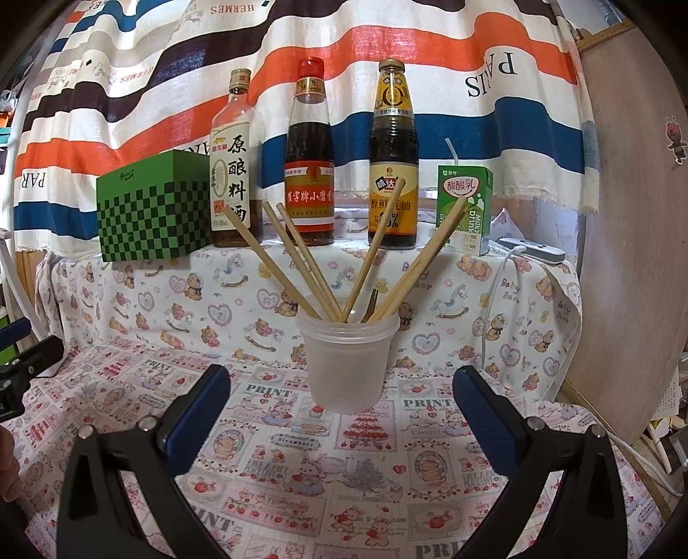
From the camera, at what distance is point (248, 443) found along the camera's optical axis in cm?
19.4

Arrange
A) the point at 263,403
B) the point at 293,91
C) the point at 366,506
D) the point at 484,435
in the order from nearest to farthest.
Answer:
the point at 484,435, the point at 366,506, the point at 263,403, the point at 293,91

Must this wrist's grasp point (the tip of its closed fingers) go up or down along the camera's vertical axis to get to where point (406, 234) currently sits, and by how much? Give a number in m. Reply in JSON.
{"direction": "up", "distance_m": 0.099}

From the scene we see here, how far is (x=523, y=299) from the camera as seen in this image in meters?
0.269

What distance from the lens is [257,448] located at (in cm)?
18.9

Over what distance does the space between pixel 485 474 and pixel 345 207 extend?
1.292 feet

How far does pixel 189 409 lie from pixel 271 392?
8.48 inches

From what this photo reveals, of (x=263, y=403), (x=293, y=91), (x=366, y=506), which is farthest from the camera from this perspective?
(x=293, y=91)

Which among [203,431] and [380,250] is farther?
[380,250]

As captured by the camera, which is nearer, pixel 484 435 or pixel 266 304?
pixel 484 435

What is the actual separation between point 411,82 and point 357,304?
0.299 meters

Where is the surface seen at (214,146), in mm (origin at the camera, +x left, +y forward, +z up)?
(162, 271, 184)

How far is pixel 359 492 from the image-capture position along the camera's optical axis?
15.2 centimetres

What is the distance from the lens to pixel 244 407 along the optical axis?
23.9 cm

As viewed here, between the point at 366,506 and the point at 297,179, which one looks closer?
the point at 366,506

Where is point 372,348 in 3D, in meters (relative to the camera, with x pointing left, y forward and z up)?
(-0.025, 0.214, -0.048)

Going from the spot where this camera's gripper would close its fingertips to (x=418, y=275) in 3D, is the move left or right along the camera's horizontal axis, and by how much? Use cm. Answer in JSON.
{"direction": "right", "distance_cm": 6.6}

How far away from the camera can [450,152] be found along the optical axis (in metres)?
0.297

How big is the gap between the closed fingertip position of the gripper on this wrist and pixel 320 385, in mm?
125

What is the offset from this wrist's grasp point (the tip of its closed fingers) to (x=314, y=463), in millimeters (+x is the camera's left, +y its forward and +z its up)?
(24, 50, -103)

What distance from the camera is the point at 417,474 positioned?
0.165m

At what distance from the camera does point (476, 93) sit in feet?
0.830

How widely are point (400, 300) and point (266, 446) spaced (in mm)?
176

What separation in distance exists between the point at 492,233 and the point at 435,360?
208mm

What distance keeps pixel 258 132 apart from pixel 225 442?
35.5 cm

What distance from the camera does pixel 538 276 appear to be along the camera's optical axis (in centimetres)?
26.2

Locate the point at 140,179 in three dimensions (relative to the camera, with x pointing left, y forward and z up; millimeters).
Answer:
(249, 233, 137)
